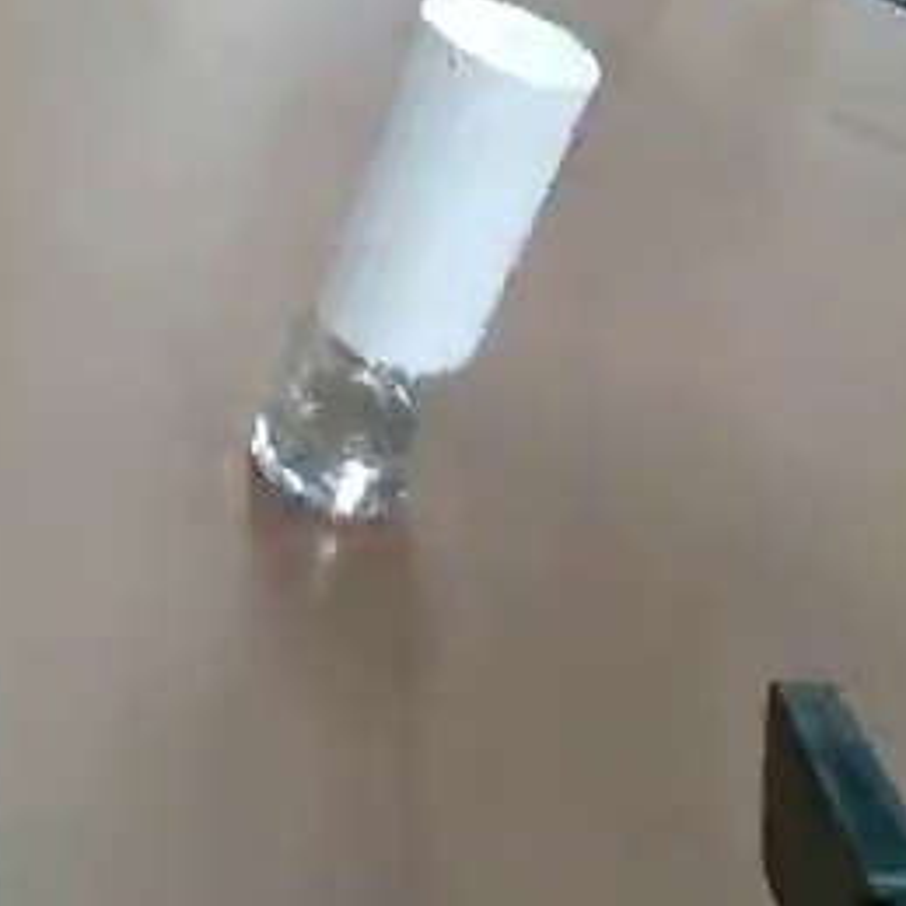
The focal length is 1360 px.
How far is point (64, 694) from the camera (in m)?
0.372
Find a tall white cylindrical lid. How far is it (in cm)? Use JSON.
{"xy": [498, 85], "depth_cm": 39.8}
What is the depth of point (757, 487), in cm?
59.6
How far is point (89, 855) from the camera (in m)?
0.335
